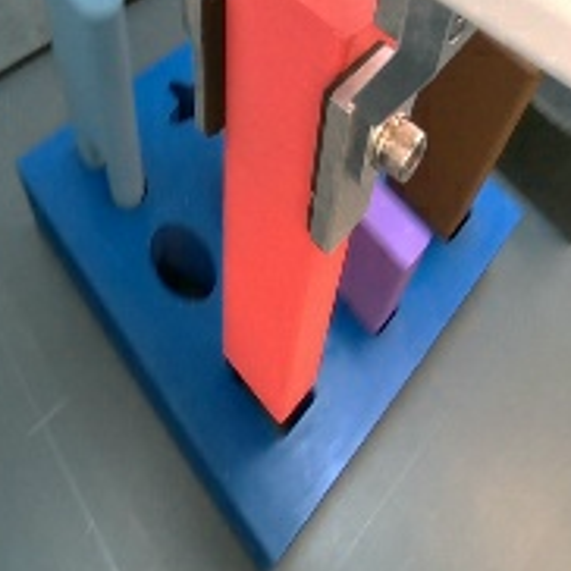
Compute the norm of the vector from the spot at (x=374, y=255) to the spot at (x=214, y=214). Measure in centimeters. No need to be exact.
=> Around 10 cm.
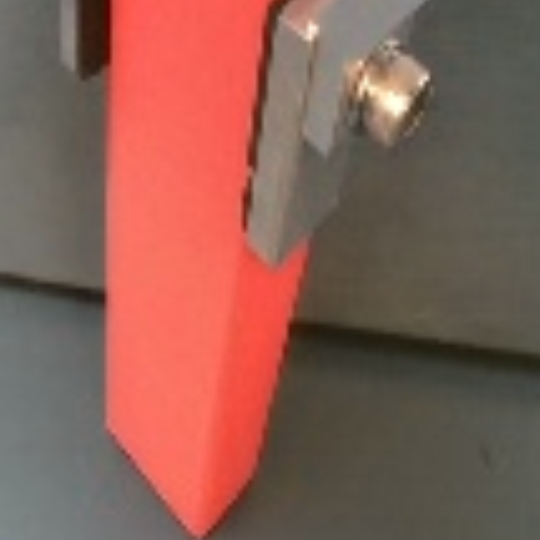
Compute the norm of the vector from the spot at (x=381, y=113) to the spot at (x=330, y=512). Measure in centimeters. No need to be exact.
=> Around 14 cm.
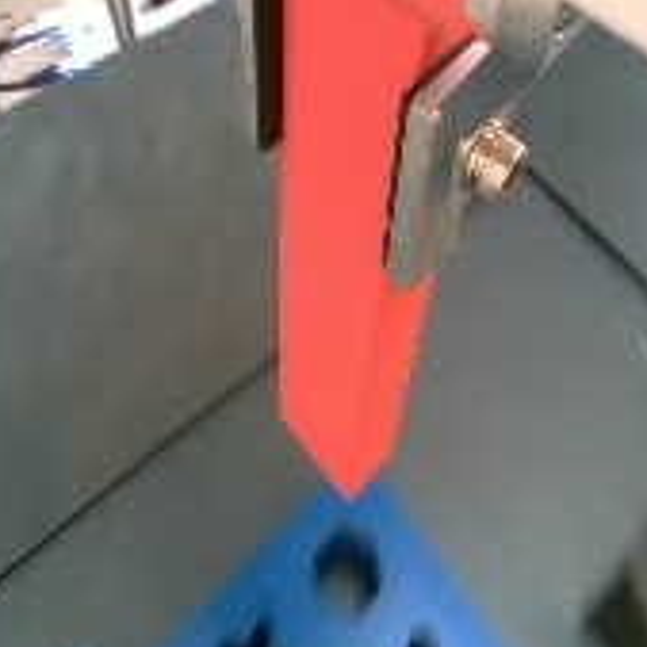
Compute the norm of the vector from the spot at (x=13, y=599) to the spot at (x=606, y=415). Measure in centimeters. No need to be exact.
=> Around 45 cm.
